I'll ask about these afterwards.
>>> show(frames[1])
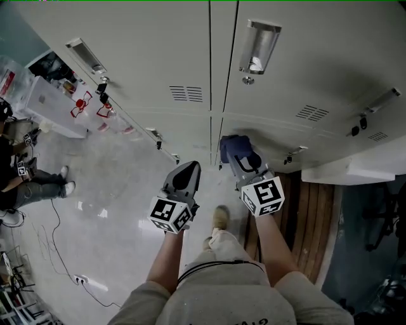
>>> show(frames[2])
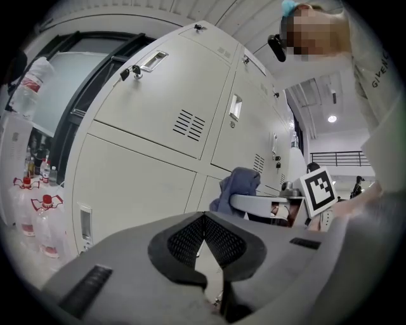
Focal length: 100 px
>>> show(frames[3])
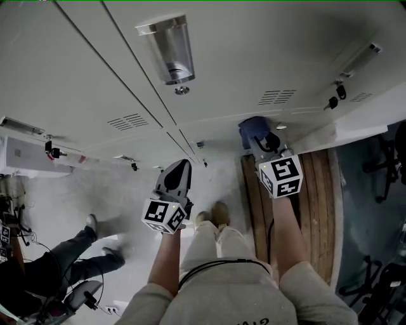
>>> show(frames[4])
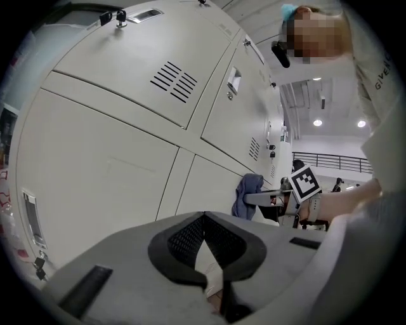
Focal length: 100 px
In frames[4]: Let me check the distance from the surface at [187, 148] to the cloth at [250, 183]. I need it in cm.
19 cm.
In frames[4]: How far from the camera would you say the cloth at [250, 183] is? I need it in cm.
24 cm.
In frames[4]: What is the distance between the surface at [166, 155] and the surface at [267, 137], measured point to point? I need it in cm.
43 cm.
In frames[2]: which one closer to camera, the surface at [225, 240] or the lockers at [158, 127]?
The surface at [225, 240].
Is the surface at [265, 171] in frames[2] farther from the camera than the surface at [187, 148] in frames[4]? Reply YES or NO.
YES.
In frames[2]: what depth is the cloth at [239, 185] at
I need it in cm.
18 cm.
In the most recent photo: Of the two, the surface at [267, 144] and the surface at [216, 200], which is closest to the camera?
The surface at [216, 200].
